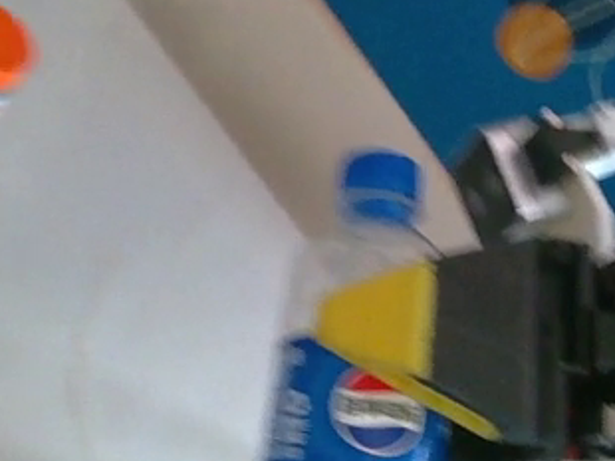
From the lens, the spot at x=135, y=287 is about 22.2 inches away.
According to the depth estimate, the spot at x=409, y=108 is 27.7 inches from the camera.
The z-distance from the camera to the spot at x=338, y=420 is 9.3 inches.
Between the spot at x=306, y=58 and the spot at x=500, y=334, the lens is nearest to the spot at x=500, y=334.
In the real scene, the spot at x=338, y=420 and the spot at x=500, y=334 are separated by 2.2 inches, point to point.
